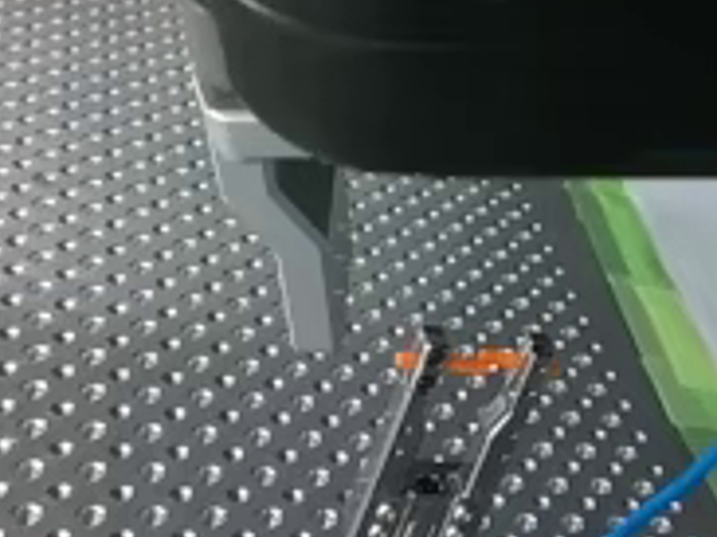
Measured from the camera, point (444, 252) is 0.593m away.
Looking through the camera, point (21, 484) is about 0.412m away.
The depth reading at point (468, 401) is 0.504m.
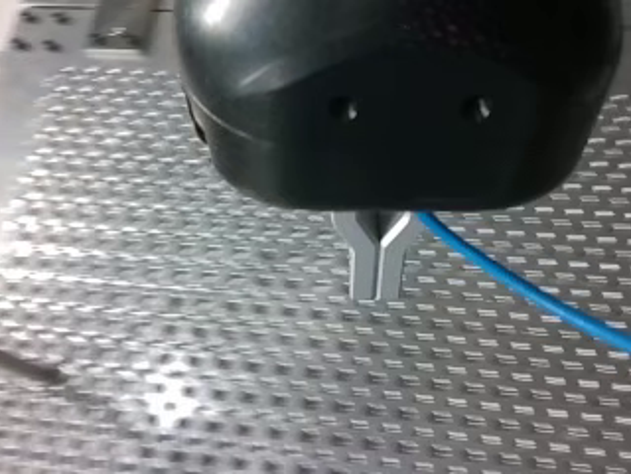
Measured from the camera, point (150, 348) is 0.406m away.
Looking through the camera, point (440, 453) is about 0.364m away.
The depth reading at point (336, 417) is 0.376m.
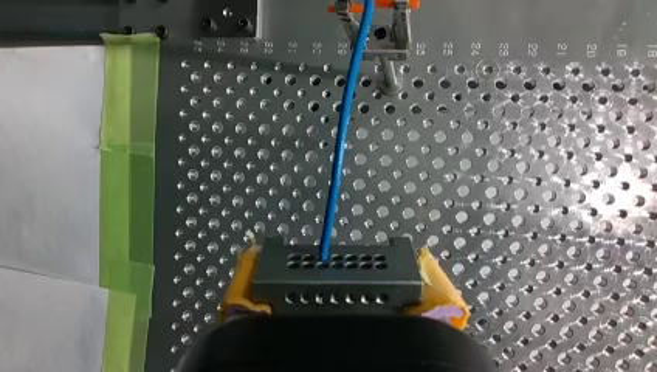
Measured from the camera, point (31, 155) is 0.418m away.
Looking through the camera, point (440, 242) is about 0.360m away.
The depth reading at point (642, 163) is 0.333m.
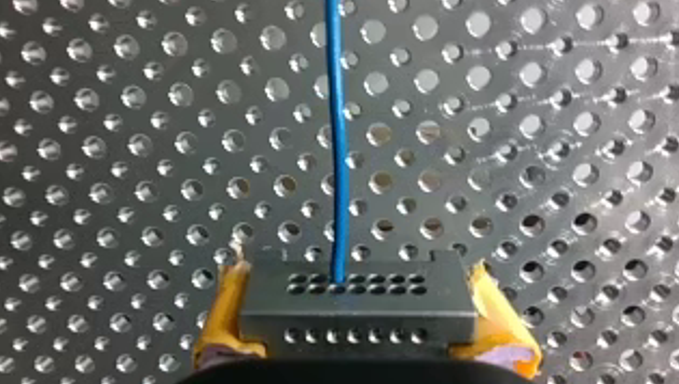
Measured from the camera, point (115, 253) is 0.287m away.
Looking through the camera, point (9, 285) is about 0.297m away.
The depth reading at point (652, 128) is 0.248m.
